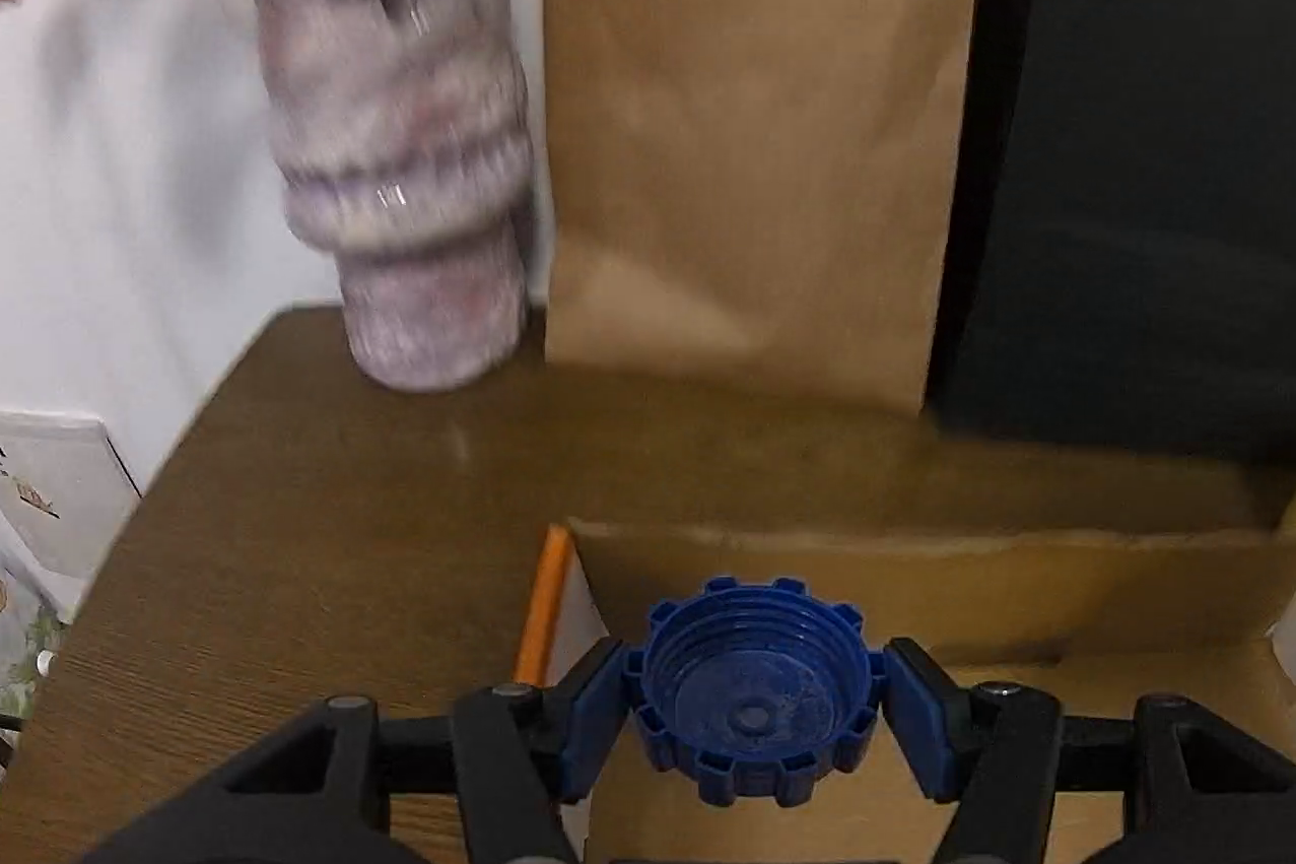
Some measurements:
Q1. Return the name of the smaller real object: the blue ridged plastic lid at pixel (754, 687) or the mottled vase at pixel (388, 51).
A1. blue ridged plastic lid

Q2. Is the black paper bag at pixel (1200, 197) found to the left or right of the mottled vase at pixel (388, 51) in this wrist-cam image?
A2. right

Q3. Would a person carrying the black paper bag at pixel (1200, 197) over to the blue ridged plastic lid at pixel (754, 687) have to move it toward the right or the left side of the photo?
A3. left

